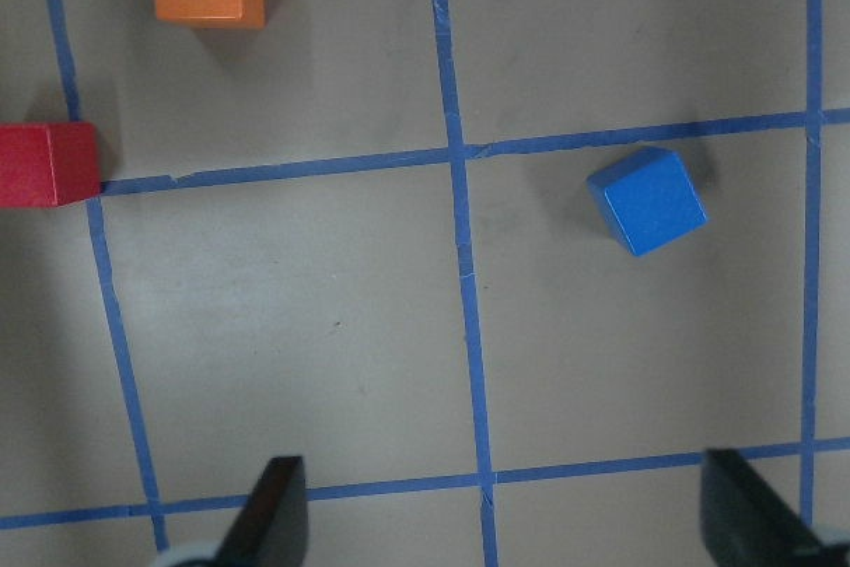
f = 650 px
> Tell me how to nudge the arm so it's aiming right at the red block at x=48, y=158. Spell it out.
two hundred forty-eight millimetres to the left and seventy-six millimetres up
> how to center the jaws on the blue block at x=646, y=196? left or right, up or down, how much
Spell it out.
one hundred three millimetres to the right and fifty-four millimetres up
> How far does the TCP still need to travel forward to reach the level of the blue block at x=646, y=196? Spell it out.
two hundred thirty-three millimetres
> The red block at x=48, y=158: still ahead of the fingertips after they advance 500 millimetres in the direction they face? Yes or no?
no
